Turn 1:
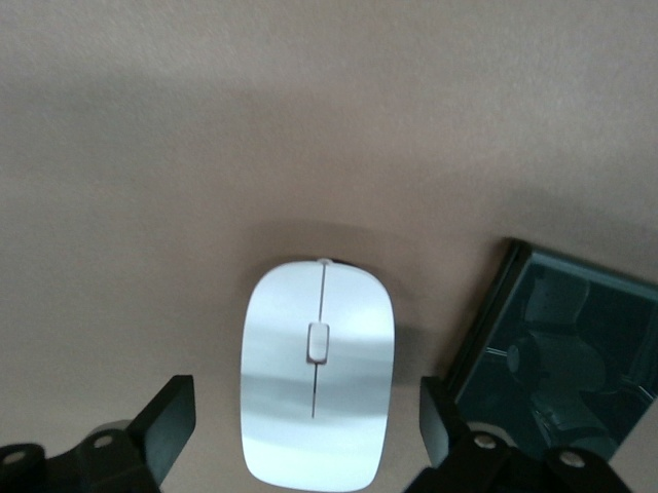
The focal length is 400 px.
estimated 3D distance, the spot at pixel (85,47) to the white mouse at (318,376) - 13.7 cm
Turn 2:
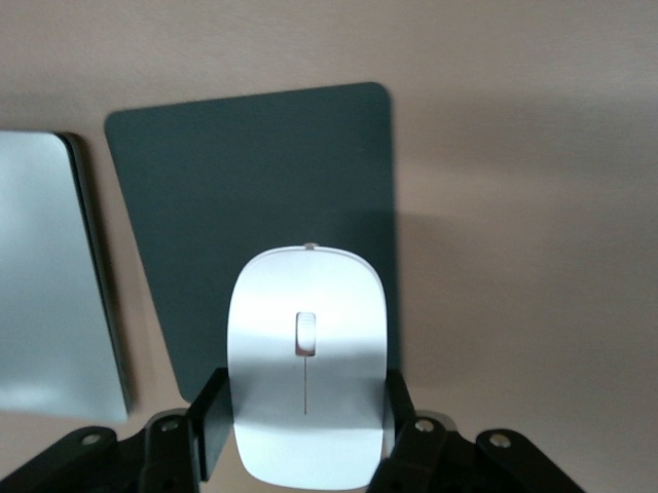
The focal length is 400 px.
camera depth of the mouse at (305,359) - 13.5 cm
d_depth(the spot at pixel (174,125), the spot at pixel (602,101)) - 2.8 cm
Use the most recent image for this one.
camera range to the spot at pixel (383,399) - 14.0 cm
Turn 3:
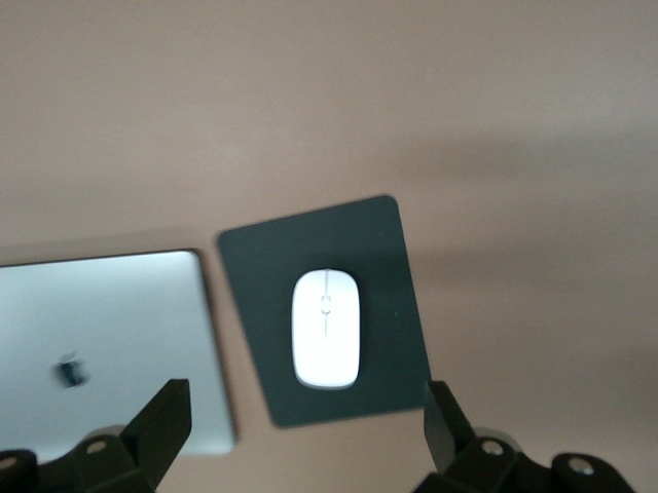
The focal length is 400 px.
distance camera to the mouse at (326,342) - 34.6 cm
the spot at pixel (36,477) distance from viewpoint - 9.9 cm
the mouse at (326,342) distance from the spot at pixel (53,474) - 25.5 cm
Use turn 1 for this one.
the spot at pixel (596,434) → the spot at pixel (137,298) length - 19.4 cm
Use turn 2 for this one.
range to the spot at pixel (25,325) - 27.3 cm
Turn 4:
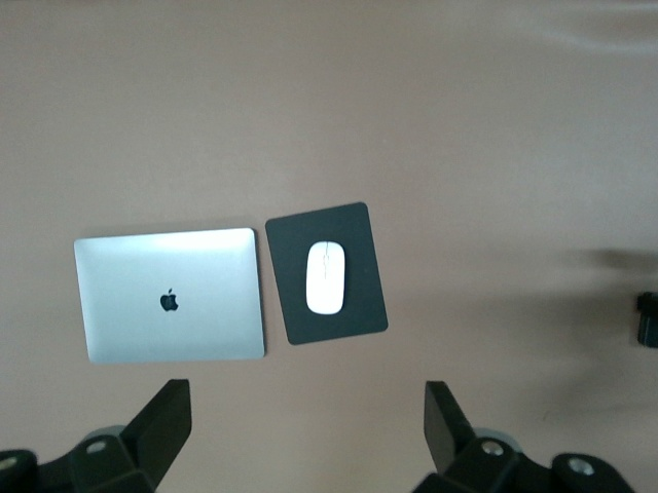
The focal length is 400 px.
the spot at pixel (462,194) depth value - 61.0 cm
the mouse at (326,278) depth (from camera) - 61.3 cm
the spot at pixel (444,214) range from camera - 61.4 cm
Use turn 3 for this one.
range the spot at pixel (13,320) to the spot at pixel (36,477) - 36.1 cm
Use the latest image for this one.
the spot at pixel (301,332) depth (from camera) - 64.6 cm
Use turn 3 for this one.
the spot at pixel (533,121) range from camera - 31.2 cm
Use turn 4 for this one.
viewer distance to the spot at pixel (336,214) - 62.4 cm
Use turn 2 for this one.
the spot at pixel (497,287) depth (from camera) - 23.0 cm
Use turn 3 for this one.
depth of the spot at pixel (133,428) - 11.6 cm
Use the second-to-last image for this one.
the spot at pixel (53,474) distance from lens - 10.0 cm
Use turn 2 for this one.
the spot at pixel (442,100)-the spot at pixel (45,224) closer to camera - the spot at pixel (442,100)
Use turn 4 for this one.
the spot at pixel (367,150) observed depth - 61.2 cm
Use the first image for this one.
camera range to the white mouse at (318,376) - 14.2 cm
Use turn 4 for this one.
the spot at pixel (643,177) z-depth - 59.1 cm
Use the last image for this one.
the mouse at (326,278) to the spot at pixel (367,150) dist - 20.7 cm
